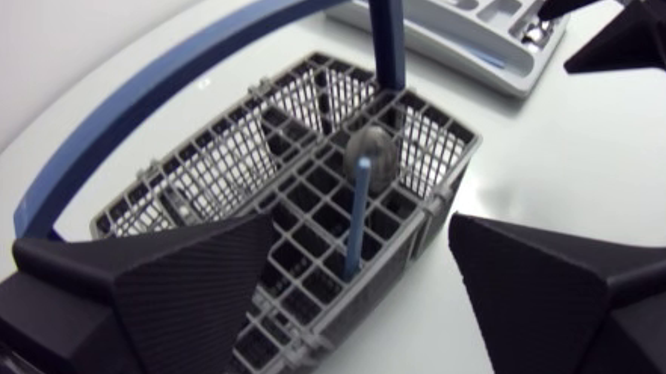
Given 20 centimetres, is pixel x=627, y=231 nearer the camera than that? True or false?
false
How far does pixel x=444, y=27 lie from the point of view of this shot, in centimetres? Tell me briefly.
Estimated at 43.0 centimetres.
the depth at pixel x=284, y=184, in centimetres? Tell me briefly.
About 19.4 centimetres from the camera.
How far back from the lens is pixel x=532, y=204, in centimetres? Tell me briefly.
About 29.1 centimetres.
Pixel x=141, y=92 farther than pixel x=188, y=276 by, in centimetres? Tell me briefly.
About 2.7 centimetres.
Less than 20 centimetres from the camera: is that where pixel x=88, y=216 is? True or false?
false
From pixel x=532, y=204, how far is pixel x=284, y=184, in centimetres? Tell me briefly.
~23.9 centimetres
